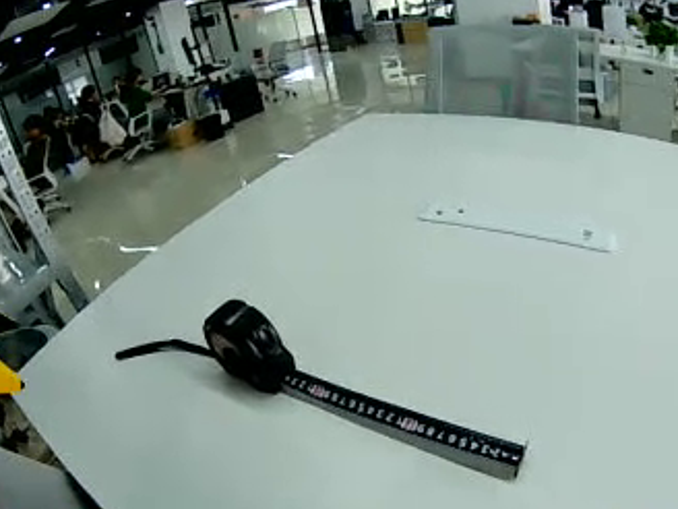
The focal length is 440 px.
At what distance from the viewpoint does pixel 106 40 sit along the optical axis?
18.034 feet

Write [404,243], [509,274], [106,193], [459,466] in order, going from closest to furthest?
[459,466], [509,274], [404,243], [106,193]

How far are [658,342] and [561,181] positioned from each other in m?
0.417

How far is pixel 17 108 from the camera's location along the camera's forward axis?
4.959 meters

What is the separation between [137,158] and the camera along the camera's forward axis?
5.055 m

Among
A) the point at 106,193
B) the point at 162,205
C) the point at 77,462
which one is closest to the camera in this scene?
the point at 77,462

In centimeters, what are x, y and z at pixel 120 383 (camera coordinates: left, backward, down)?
(27.4, -48.1, 15.3)

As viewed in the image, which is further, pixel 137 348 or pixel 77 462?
pixel 137 348

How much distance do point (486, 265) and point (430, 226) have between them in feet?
0.429

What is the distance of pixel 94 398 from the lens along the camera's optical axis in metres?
0.467

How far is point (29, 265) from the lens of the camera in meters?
1.045

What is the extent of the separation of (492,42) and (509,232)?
771 mm

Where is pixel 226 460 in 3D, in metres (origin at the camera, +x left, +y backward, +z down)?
(0.105, -0.361, 0.186)

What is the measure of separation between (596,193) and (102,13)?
7.143m

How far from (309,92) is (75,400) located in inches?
224.59

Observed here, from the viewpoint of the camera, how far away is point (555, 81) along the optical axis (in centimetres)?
102.8

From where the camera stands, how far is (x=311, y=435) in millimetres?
370

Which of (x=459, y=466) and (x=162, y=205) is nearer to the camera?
(x=459, y=466)

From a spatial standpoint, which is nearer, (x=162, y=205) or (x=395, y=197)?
(x=395, y=197)

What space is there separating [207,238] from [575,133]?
862mm

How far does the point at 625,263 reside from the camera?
492 mm

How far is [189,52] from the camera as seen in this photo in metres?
5.611

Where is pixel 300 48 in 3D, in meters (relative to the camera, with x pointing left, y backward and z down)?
(0.558, -6.117, -3.140)
